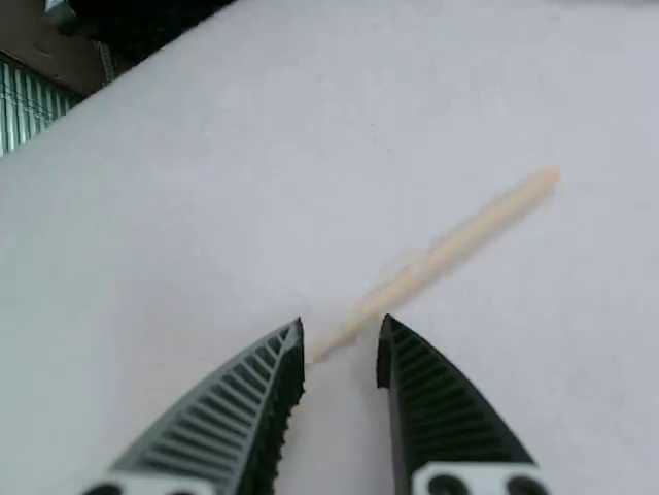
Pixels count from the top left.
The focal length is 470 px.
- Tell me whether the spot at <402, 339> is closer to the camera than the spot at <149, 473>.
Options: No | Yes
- No
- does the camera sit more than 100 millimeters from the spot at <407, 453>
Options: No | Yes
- No
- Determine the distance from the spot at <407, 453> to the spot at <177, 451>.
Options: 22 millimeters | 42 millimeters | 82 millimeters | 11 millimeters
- 42 millimeters
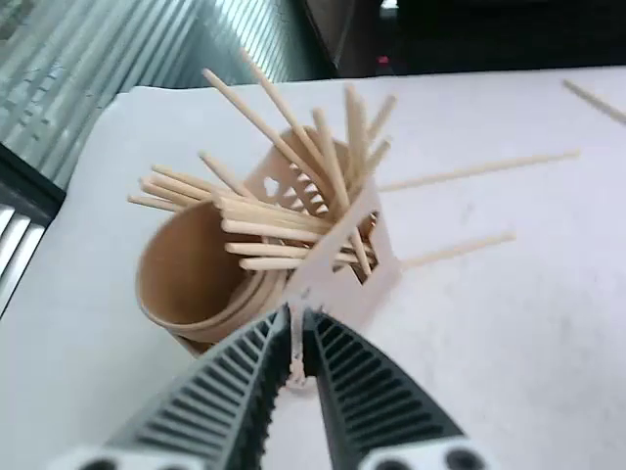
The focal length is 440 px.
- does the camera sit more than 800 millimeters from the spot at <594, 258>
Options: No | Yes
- No
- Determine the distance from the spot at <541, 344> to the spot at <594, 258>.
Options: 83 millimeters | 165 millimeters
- 83 millimeters
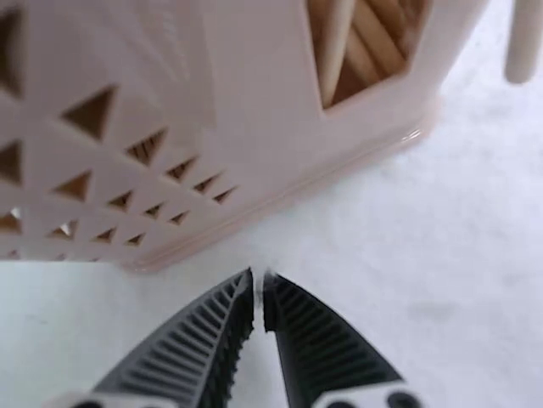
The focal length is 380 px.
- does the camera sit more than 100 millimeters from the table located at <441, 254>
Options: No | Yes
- Yes
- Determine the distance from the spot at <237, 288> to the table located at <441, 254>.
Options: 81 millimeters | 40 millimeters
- 81 millimeters
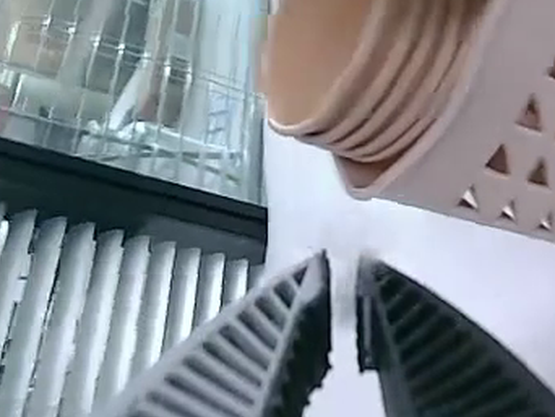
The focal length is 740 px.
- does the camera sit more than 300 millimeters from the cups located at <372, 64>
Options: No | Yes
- No
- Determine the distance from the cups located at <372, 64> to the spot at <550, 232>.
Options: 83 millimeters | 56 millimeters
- 83 millimeters
